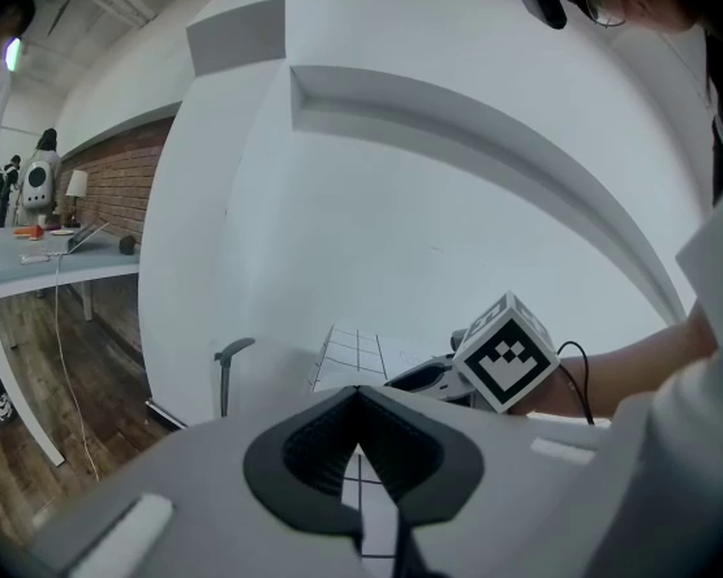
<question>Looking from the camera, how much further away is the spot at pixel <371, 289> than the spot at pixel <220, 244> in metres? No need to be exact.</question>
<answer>~0.18 m.</answer>
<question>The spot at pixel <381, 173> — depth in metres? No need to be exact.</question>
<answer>~0.57 m.</answer>
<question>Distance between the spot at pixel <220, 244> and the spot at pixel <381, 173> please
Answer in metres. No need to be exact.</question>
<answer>~0.51 m.</answer>
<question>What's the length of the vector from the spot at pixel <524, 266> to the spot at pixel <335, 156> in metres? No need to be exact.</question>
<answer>~0.74 m.</answer>
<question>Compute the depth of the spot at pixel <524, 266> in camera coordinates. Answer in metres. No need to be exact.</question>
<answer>~0.58 m.</answer>
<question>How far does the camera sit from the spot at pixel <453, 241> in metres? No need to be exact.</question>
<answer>~0.59 m.</answer>
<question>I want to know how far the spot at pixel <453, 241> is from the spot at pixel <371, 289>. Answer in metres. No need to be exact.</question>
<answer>~0.31 m.</answer>
